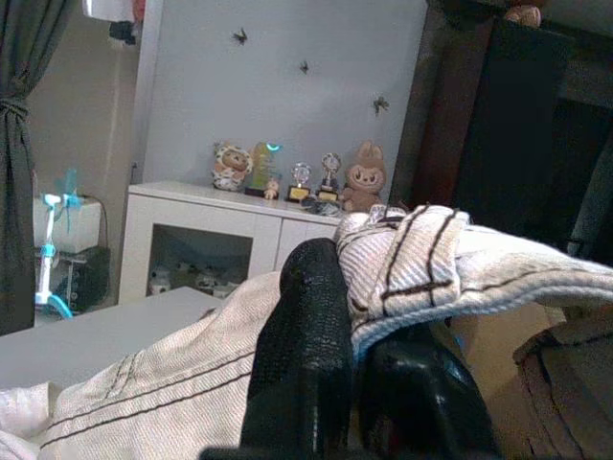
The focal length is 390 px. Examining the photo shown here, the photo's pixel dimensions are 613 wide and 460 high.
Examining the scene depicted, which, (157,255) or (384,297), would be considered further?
(157,255)

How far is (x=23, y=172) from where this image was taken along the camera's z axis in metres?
1.08

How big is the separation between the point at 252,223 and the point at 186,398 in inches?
33.78

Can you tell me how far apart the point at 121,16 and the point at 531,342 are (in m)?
1.49

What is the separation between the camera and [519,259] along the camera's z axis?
0.210ft

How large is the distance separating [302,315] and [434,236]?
27 millimetres

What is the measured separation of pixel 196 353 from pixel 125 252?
903 mm

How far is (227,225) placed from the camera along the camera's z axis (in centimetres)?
95.0

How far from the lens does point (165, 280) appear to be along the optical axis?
98.7cm

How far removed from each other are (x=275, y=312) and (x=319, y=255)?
0.050 ft

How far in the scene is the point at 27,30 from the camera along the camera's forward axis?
1.04 meters

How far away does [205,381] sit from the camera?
4.23 inches

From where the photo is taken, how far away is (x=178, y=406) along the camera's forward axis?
106mm

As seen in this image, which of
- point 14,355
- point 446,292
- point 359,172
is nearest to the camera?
point 446,292

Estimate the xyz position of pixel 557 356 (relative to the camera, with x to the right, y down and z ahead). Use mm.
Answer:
(55, 28, 85)

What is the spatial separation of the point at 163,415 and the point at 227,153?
1186 mm

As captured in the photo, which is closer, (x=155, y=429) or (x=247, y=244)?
(x=155, y=429)

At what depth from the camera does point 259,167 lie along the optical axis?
121.6 centimetres

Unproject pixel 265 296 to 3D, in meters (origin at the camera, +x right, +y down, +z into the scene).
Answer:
(-0.013, 0.021, 0.121)

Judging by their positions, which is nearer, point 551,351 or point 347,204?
point 551,351

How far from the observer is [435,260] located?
0.06 meters

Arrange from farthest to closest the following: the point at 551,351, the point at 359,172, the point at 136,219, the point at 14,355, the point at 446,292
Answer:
the point at 359,172, the point at 136,219, the point at 14,355, the point at 551,351, the point at 446,292

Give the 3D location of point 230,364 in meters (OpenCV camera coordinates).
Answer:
(-0.021, 0.037, 0.106)
